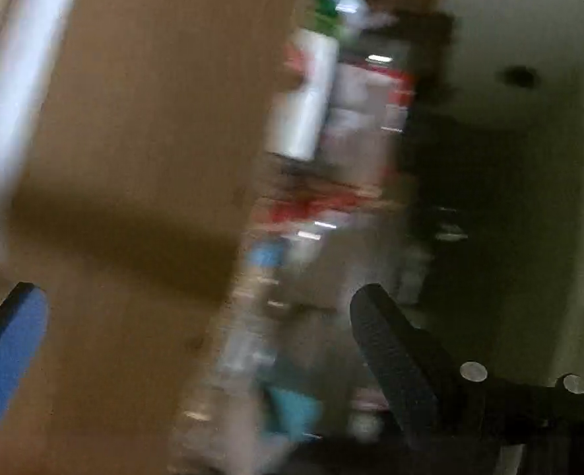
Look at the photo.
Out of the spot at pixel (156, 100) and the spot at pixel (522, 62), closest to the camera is the spot at pixel (156, 100).
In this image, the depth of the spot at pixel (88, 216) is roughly 9.8 cm.
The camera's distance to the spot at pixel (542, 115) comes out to 299.3 cm.
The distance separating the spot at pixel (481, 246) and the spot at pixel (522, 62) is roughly 150.2 cm.
